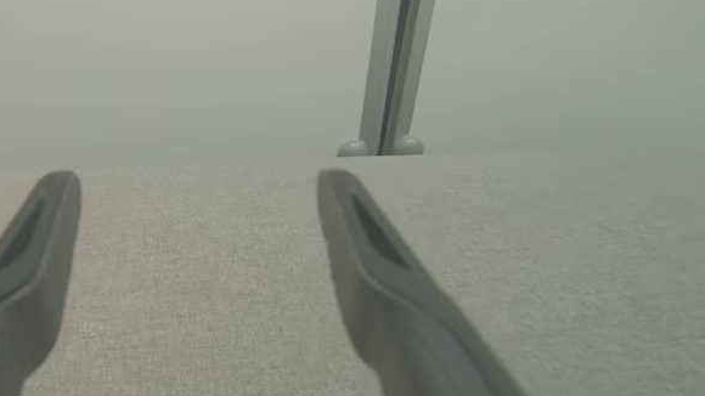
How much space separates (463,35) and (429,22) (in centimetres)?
4.9

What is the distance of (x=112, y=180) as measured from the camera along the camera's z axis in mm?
408

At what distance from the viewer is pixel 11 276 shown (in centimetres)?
7.2

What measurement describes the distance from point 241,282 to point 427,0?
0.51 meters

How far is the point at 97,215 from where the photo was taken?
14.42 inches

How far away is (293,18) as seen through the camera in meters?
0.68

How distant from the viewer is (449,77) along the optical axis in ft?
2.58

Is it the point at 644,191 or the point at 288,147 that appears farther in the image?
the point at 288,147

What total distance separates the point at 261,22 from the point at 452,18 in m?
0.23

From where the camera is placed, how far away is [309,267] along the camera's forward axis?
13.44 inches

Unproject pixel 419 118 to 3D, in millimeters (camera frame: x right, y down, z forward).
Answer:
(85, -104, 807)

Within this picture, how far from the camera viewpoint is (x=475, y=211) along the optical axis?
41.5cm

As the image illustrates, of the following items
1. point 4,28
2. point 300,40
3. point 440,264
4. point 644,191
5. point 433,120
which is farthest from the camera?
point 433,120

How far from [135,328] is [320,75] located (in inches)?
19.61

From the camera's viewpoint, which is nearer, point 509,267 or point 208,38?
point 509,267

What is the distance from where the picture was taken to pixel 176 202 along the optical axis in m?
0.39

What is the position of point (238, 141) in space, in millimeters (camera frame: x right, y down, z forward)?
(-141, -70, 742)

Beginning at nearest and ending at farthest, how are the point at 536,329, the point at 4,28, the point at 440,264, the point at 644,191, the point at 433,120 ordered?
1. the point at 536,329
2. the point at 440,264
3. the point at 644,191
4. the point at 4,28
5. the point at 433,120

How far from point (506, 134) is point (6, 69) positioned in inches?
25.13

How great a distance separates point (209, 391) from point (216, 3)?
0.50 m

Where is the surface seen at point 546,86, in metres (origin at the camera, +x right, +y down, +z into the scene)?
(0.243, -0.145, 0.828)

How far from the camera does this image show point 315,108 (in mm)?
751

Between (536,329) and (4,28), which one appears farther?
(4,28)
